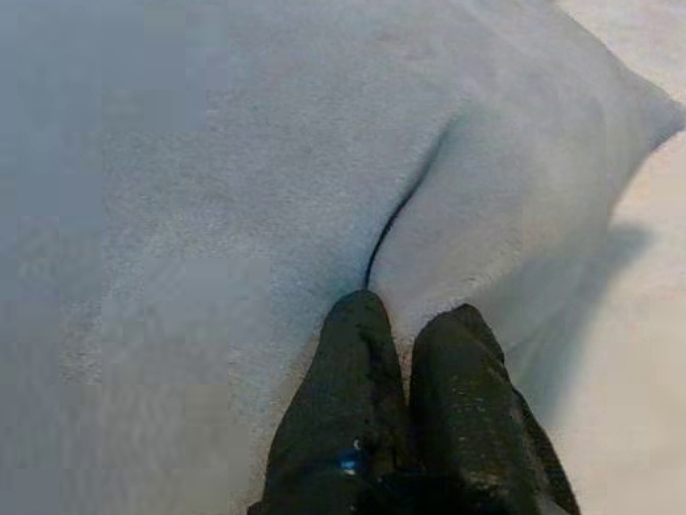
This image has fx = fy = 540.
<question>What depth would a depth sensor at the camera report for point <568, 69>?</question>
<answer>Roughly 16.1 cm</answer>
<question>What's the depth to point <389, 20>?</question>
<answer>Roughly 13.3 cm</answer>
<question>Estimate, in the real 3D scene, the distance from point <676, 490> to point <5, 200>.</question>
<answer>Roughly 26.6 cm</answer>
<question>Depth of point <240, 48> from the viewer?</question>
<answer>Roughly 11.7 cm</answer>
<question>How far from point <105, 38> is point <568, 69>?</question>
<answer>Roughly 12.7 cm</answer>
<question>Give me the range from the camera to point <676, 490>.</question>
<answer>Roughly 22.6 cm</answer>
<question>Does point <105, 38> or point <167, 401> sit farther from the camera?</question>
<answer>Point <105, 38></answer>
